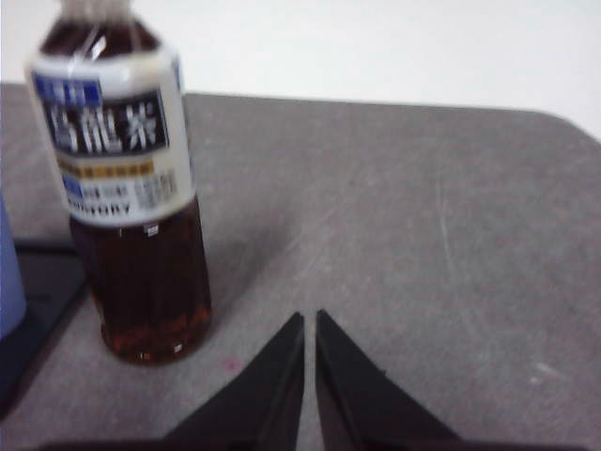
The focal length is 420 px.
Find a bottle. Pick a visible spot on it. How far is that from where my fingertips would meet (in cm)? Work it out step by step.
Where the fingertips would meet: pixel (311, 325), depth ~ 12.3 cm
Bottle: pixel (123, 188), depth ~ 18.6 cm
Ahead = object depth - fingertip depth = 18.6 - 12.3 = 6.3 cm
Right of the fingertips ~ -8.2 cm
Down from the fingertips ~ -4.5 cm
Distance = sqrt(ahead**2 + right**2 + down**2) = sqrt(6.3**2 + (-8.2)**2 + (-4.5)**2) = 11.3 cm
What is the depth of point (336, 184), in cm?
45.0
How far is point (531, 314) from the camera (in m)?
0.306
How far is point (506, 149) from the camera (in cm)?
55.6
